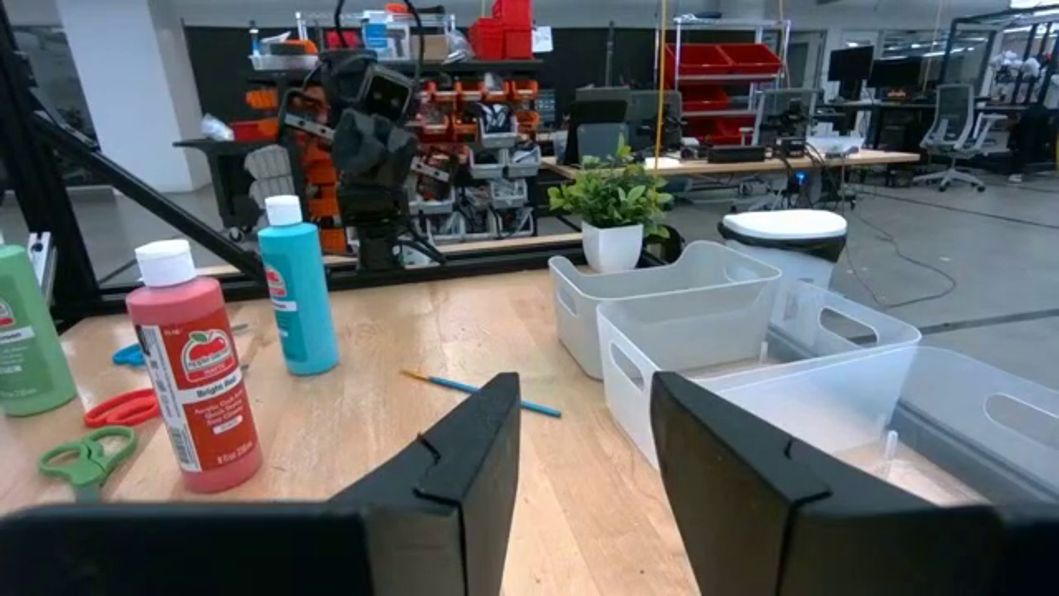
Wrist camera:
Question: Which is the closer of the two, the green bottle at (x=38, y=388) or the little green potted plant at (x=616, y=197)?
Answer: green bottle

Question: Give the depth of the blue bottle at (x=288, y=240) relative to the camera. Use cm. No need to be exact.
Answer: 45

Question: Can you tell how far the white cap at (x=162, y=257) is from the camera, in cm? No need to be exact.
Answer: 31

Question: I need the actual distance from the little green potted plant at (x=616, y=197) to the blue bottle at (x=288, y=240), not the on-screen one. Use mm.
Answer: 427

